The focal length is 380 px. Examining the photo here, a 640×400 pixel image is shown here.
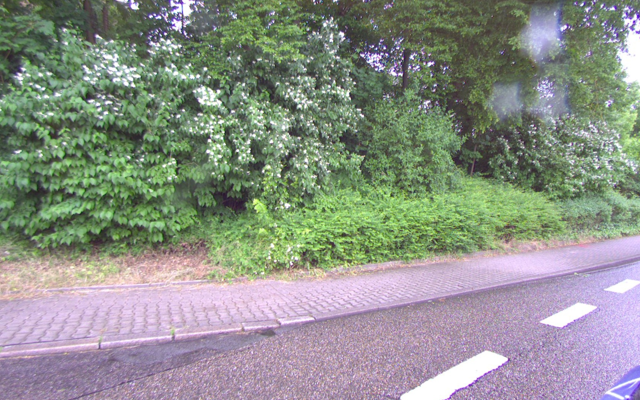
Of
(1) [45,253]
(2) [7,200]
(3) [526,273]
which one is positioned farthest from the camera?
(3) [526,273]

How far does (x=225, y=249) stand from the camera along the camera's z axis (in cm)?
674

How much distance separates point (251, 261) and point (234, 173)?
5.25ft

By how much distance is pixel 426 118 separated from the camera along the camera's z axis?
966cm

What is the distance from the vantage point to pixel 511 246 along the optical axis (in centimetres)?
1008

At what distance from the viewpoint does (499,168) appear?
43.3 feet

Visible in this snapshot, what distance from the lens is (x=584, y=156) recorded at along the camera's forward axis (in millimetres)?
12596

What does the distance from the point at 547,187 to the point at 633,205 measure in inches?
215

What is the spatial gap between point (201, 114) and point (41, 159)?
8.07ft

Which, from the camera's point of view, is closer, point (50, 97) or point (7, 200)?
point (50, 97)

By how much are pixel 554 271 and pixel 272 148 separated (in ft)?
19.9

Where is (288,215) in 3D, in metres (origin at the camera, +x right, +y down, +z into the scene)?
(-0.58, 0.27, 7.10)

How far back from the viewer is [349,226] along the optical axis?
7.40 meters

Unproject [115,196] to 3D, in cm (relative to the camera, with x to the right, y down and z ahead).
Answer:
(-326, -6, 604)

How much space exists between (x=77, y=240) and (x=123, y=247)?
2.27 feet

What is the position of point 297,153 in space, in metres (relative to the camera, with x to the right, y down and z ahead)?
(-0.44, -0.88, 7.55)

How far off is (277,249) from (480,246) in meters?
5.59

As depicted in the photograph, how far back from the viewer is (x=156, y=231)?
21.2 ft

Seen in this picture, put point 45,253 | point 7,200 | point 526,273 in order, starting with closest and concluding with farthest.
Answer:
point 7,200
point 45,253
point 526,273

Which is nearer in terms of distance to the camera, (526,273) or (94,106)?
(94,106)

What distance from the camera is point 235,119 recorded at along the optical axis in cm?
670

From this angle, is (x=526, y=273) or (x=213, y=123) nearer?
(x=213, y=123)

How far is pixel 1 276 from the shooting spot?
549cm
